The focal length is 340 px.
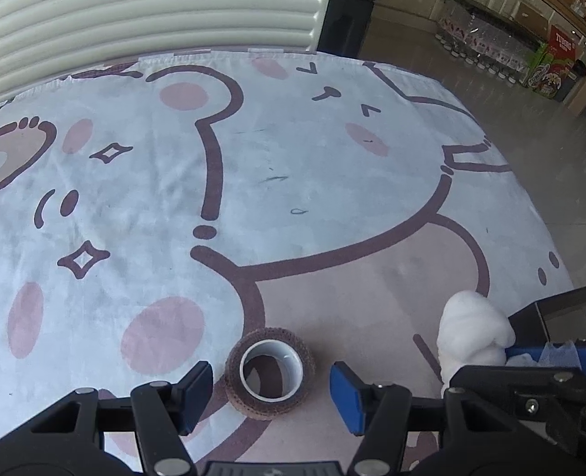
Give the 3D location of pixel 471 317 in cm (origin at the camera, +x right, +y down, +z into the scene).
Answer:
(7.2, 2.9, 11.9)

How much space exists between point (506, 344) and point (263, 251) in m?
0.15

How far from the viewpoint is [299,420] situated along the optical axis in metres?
0.16

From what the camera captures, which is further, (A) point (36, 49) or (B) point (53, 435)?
(A) point (36, 49)

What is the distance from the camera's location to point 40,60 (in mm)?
268

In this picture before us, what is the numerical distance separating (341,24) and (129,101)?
0.870 feet

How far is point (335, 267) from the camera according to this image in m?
0.21

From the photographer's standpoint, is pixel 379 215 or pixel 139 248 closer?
pixel 139 248

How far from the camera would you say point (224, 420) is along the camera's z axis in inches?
5.93

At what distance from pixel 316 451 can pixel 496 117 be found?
1.02 meters

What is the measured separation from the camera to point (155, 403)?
80mm

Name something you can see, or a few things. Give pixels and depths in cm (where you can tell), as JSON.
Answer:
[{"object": "wad", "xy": [472, 327], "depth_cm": 11.6}, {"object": "bear-print cloth", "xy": [273, 164], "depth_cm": 25.8}, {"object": "brown bandage roll", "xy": [269, 375], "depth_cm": 16.8}, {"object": "cream ribbed suitcase", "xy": [155, 10], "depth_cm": 28.5}, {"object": "box", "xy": [581, 295]}]

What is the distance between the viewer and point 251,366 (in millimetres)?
169

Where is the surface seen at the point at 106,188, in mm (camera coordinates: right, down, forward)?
(-136, -41, 222)

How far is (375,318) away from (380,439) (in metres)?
0.14

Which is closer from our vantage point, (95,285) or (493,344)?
(493,344)

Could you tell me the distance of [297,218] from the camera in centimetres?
23.2

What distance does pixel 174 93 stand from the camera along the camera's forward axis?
0.970 ft
